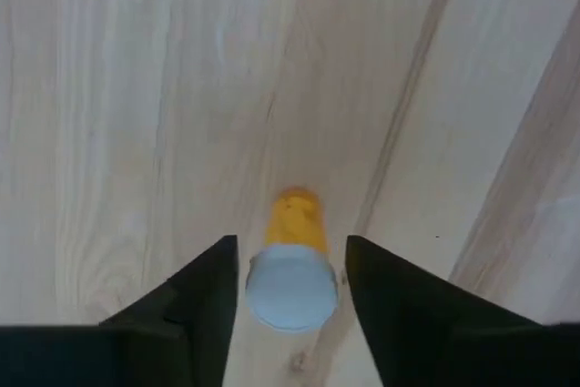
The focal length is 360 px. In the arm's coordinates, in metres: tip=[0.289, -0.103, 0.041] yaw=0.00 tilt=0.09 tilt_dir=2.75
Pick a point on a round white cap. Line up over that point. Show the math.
Round white cap: at (292, 288)
Spot straight below the gripper: (294, 253)
Error right in the picture: about -0.001 m
Error up in the picture: about -0.007 m
Picture right, in the arm's axes = (cos(yaw), sin(yaw)) = (cos(0.00), sin(0.00)) = (1.000, 0.000)
Picture up, in the arm's axes = (-sin(yaw), cos(yaw)) = (0.000, 1.000)
Move = error right * picture right + error up * picture up = -0.001 * (1.000, 0.000) + (-0.007) * (0.000, 1.000) = (-0.001, -0.007) m
Goal = tip + move = (0.289, -0.103) + (-0.001, -0.007) = (0.288, -0.110) m
Length of the move = sqrt((-0.001)^2 + (-0.007)^2) = 0.007 m
Lined up before moving (within 0.02 m)? 0.007 < 0.02, so yes
